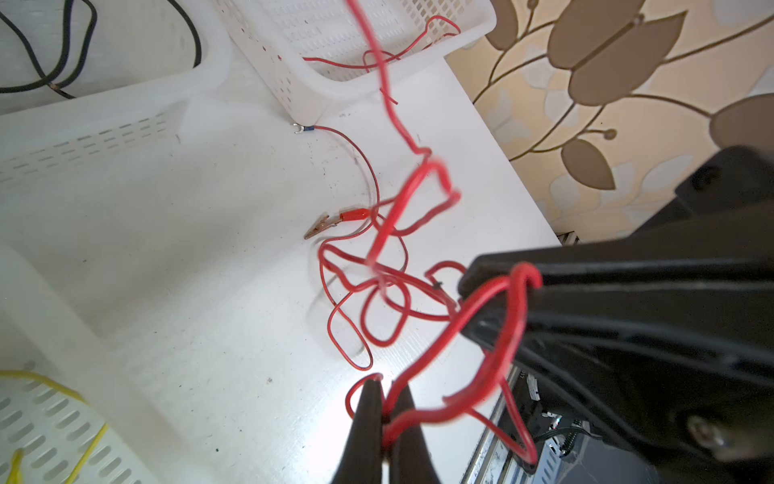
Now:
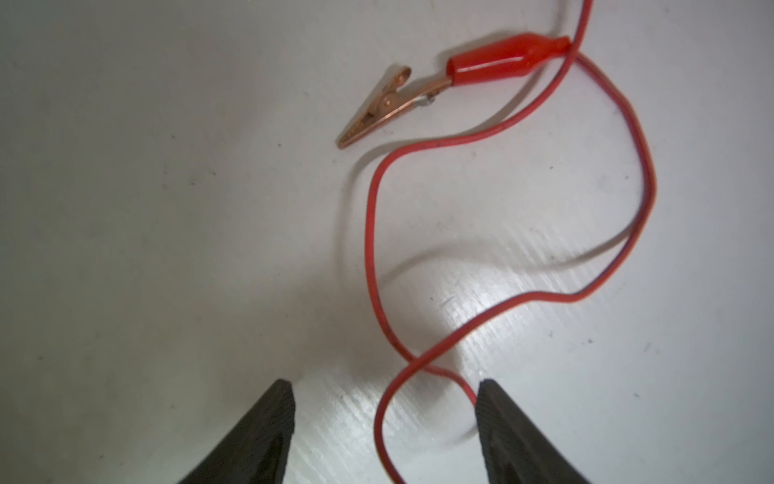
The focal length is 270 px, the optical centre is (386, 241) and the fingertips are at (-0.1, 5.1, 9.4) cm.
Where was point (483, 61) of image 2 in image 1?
[351, 214]
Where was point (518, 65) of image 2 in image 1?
[362, 216]
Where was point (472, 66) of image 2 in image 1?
[347, 216]
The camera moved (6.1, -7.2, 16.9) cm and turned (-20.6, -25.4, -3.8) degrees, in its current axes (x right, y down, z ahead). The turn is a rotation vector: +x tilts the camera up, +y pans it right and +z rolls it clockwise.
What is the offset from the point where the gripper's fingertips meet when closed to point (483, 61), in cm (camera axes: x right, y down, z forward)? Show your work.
In image 1: (351, 214)
Lens distortion: small, but non-square pixels can throw off triangulation
Depth ≈ 9.1 cm
Right of the camera ≈ 3.3 cm
Down from the camera ≈ -5.7 cm
Offset = (right, down, depth) − fingertips = (3.3, -5.7, 9.1) − (-0.1, 5.1, 9.4) = (3.4, -10.8, -0.3) cm
Is that point where the fingertips would close? no
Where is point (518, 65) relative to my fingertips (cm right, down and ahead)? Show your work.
In image 1: (362, 216)
Lens distortion: small
Without the rotation = (362, 216) rotated by (20.6, 25.4, 3.8) degrees = (498, 105)
Disparity in y = 105 − 65 = 40 px
Pixels from centre = 105 − 241 = -136 px
Depth = (focal length × move down − pixels from centre × move ahead) / disparity = (270 × (-7.2) − (-136) × 16.9) / 40 = (-1944 − (-2298.4)) / 40 = 354.4 / 40 = 8.9 cm
Right of the camera ≈ 4.4 cm
Down from the camera ≈ -5.4 cm
Offset = (right, down, depth) − fingertips = (4.4, -5.4, 8.9) − (-0.1, 5.1, 9.4) = (4.5, -10.5, -0.5) cm
Is that point where the fingertips would close? no
